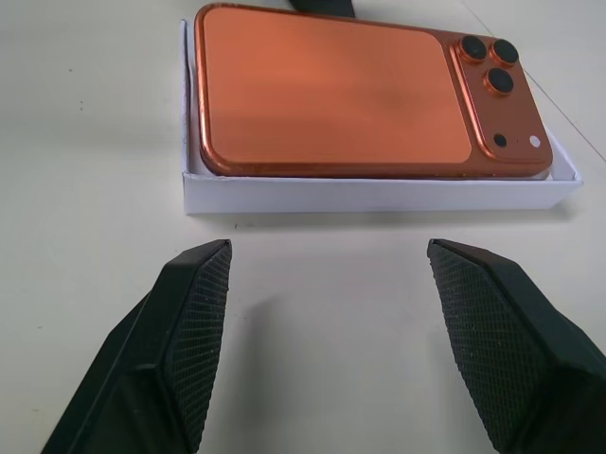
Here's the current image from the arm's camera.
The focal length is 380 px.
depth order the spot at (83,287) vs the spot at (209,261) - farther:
The spot at (83,287).
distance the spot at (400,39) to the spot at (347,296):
0.13 metres.
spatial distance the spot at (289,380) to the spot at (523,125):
0.16 metres.
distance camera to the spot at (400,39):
0.18 metres.
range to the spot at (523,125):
0.17 metres.
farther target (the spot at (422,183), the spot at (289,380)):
The spot at (422,183).
